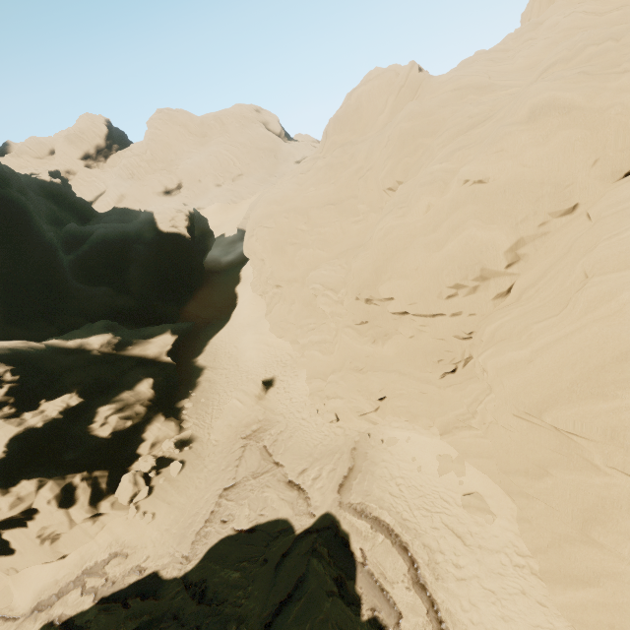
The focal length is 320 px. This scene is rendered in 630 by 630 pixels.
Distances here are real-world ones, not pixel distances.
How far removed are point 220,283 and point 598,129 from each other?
39.6 metres

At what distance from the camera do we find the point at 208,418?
2289 cm

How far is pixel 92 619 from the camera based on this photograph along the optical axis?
556 inches

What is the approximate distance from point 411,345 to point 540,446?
752cm

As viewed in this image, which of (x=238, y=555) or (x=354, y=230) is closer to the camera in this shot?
(x=238, y=555)

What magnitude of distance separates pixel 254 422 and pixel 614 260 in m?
19.1

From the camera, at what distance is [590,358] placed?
22.6 feet

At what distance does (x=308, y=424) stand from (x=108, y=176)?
289 feet

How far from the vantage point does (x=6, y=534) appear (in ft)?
53.1

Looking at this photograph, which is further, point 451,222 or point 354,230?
point 354,230

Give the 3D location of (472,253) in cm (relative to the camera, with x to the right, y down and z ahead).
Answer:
(551, -215, 1099)

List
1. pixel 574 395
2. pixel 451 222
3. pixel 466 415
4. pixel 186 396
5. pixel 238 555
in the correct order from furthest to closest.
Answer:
pixel 186 396 → pixel 238 555 → pixel 466 415 → pixel 451 222 → pixel 574 395

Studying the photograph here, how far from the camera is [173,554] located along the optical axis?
1534 centimetres

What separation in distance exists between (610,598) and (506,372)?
6.30 metres

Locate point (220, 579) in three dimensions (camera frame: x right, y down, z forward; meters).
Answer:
(-4.11, 11.45, 13.64)

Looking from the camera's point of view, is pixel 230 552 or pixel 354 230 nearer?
pixel 230 552

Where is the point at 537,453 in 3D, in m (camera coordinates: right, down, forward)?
(6.50, 4.03, 9.19)

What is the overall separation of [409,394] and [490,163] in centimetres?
1053

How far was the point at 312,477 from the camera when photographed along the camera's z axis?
52.6 feet

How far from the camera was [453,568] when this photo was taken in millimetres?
11195

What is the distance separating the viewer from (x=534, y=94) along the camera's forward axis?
10.3 meters

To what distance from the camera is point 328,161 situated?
24203 millimetres

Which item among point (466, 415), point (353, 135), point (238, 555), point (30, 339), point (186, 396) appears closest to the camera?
point (466, 415)
